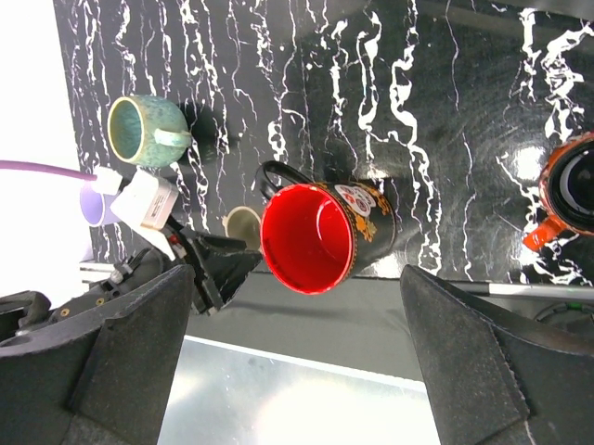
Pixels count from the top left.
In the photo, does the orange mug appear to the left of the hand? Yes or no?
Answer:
No
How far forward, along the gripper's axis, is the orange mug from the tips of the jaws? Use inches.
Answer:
4.7 in
